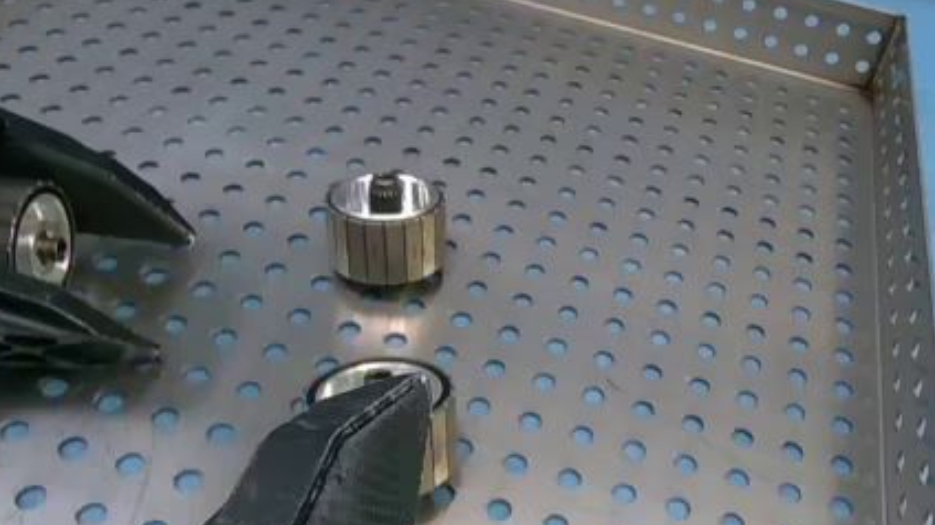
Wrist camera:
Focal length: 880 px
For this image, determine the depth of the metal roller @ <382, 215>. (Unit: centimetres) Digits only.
25.5
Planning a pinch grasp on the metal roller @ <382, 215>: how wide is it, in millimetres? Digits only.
33
